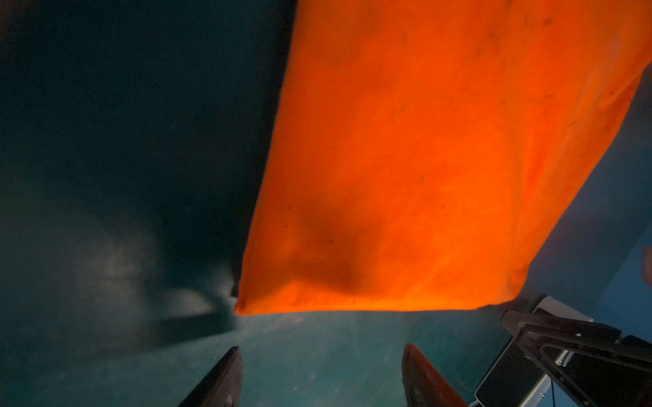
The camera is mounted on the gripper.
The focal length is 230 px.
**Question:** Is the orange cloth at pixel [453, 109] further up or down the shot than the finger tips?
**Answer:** up

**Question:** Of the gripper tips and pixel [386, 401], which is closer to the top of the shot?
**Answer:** the gripper tips

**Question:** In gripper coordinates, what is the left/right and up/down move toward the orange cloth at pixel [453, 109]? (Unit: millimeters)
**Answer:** 54 mm to the right and 82 mm up

